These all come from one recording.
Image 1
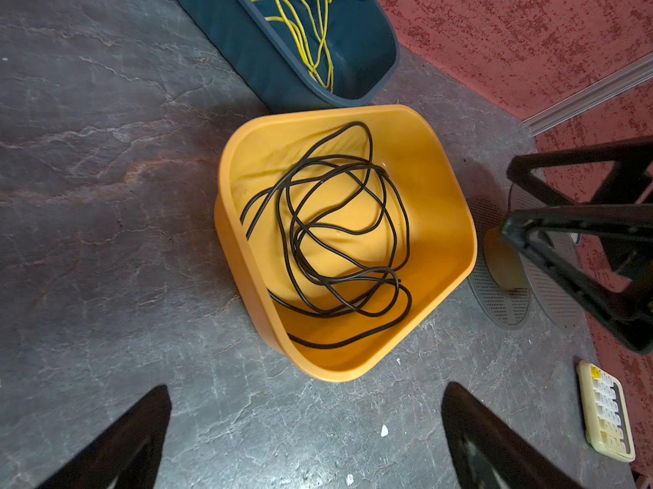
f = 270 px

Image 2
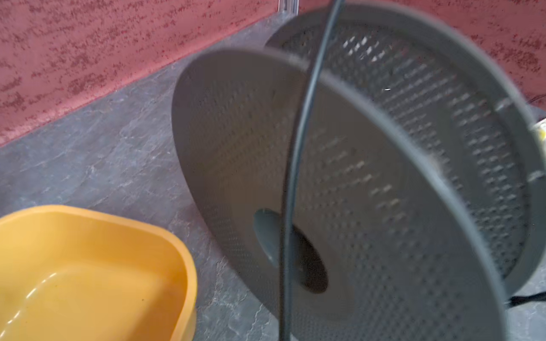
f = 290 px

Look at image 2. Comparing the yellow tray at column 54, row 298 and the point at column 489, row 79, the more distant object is the yellow tray at column 54, row 298.
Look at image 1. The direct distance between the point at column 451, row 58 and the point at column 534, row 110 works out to 0.334 meters.
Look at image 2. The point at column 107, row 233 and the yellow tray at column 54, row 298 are 0.075 meters apart.
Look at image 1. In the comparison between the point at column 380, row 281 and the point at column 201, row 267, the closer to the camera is the point at column 201, row 267.
